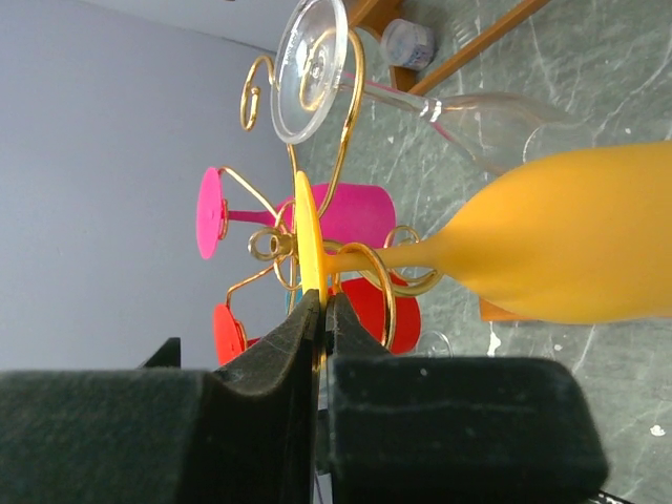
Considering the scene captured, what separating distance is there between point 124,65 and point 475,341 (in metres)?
0.790

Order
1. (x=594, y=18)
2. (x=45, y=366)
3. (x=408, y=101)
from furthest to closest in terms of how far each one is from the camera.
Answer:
1. (x=45, y=366)
2. (x=594, y=18)
3. (x=408, y=101)

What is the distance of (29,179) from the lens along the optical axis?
68.7cm

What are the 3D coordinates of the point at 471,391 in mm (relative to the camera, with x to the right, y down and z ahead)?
(10, 11, 33)

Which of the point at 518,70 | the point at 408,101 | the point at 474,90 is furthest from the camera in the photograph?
the point at 474,90

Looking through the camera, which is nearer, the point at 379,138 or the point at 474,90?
the point at 474,90

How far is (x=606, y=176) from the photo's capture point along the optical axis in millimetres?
146

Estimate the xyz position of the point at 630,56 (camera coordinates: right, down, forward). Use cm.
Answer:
(27.0, -18.1, 38.4)

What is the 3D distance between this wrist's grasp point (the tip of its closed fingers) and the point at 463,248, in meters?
0.056

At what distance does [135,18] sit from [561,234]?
91.9 cm

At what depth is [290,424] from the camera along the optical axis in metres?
0.063

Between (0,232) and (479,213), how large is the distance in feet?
2.584

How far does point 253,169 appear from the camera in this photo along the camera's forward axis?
2.975 ft

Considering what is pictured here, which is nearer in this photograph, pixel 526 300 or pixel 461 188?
pixel 526 300

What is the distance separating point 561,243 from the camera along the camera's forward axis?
149 millimetres

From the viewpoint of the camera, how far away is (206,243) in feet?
1.122

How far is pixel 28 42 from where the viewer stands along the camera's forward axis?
2.290ft

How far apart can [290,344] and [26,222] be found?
78.6cm

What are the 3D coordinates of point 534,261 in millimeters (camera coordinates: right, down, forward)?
(72, 5, 154)

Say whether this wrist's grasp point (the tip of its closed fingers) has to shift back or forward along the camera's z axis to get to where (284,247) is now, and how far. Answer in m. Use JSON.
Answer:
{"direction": "forward", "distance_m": 0.097}

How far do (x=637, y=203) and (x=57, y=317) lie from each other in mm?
821

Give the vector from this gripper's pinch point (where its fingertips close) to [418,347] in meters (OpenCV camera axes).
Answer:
(0.113, 0.128, 0.462)

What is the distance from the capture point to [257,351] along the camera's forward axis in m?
0.090

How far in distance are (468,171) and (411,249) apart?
416mm

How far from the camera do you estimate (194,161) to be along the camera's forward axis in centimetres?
83.8

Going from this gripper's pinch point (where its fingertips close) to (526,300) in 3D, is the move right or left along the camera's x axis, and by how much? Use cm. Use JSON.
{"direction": "right", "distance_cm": 7.6}

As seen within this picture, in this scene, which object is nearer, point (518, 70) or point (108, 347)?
point (518, 70)
